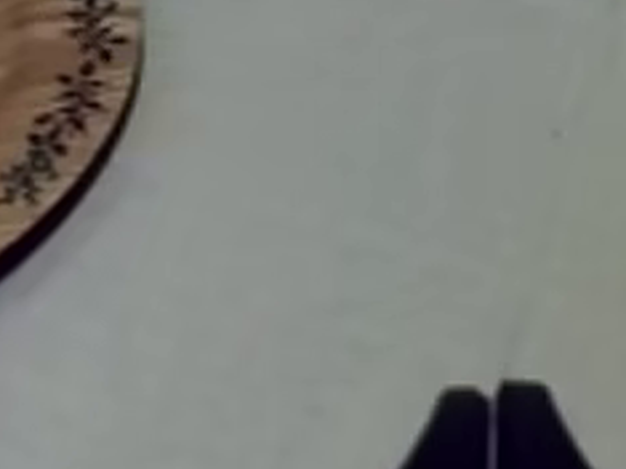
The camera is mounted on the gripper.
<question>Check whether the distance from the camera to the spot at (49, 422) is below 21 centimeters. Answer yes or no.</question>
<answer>No.</answer>
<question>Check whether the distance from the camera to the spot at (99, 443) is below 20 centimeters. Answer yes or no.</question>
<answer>No.</answer>
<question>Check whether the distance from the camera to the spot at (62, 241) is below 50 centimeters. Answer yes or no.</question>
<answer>Yes.</answer>
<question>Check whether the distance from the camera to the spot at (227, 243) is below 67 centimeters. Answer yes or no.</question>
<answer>Yes.</answer>
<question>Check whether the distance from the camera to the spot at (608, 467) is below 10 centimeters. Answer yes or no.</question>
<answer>No.</answer>
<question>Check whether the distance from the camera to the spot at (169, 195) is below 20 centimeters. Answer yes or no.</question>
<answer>No.</answer>
